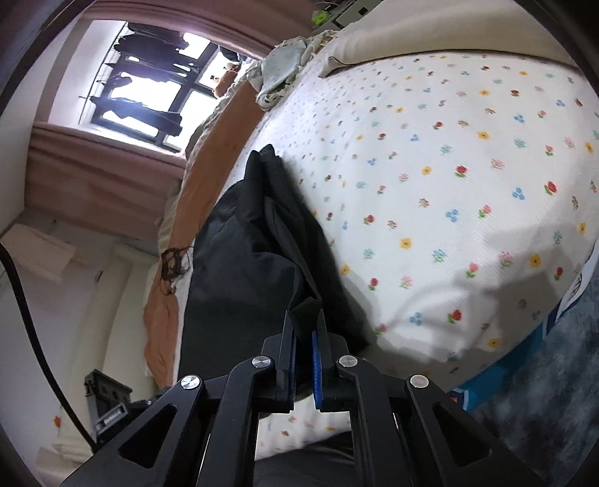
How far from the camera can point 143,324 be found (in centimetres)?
122.8

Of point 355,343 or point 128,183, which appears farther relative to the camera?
point 128,183

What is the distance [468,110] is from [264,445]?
0.986 feet

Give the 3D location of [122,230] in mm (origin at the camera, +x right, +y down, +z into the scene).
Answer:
(-1525, -243, 1529)

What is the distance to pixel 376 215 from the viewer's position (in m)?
0.135

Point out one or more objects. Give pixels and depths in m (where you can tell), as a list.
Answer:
- orange blanket (210, 176): 0.830 m
- window (150, 86)
- sheet (449, 169): 0.095 m

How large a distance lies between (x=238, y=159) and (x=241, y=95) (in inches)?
11.08

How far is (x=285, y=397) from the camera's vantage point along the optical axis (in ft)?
0.209

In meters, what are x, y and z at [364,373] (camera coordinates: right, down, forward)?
(0.021, 0.038, 0.069)

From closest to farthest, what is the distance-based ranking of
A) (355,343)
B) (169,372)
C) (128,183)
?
(355,343) < (169,372) < (128,183)

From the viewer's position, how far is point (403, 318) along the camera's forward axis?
102 millimetres

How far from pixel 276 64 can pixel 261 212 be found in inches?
28.09

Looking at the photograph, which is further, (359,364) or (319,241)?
(319,241)

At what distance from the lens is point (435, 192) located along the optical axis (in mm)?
100

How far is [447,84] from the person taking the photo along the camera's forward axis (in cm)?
10.0

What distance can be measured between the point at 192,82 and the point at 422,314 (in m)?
2.637

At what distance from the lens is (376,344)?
114 millimetres

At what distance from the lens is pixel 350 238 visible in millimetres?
150
